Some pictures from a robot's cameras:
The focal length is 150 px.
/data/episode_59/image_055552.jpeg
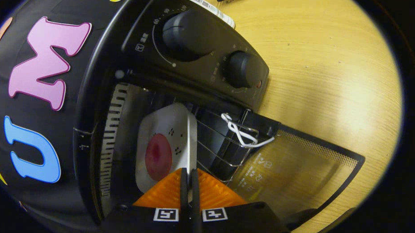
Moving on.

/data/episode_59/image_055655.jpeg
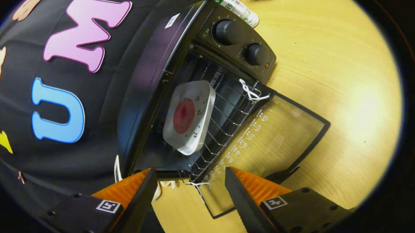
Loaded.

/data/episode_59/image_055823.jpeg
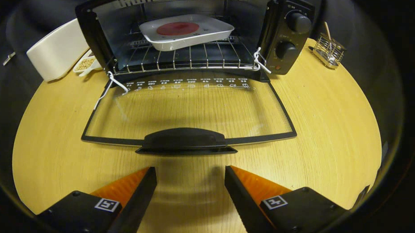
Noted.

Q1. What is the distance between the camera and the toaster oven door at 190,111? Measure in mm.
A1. approximately 214 millimeters

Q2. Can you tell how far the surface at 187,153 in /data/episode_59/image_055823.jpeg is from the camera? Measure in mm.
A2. approximately 178 millimeters

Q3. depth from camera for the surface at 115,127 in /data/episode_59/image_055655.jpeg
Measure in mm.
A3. approximately 574 millimeters

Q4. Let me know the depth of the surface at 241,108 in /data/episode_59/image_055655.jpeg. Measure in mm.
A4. approximately 245 millimeters

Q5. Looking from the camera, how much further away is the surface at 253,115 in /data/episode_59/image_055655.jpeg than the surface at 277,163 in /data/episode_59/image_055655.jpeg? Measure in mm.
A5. approximately 59 millimeters

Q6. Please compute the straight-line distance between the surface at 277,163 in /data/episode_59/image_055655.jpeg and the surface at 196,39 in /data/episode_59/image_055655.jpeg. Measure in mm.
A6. approximately 241 millimeters

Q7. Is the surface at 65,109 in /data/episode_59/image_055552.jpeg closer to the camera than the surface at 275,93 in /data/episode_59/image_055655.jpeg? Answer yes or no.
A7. no

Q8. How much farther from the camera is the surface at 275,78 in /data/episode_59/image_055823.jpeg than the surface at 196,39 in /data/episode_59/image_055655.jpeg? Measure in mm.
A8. 128 millimeters

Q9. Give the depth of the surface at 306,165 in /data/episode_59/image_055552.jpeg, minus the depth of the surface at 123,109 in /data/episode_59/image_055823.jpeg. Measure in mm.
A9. -77 millimeters

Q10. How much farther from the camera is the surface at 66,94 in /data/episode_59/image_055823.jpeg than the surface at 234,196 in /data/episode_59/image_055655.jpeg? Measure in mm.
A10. 116 millimeters

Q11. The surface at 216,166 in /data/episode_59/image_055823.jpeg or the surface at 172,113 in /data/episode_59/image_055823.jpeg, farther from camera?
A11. the surface at 172,113 in /data/episode_59/image_055823.jpeg

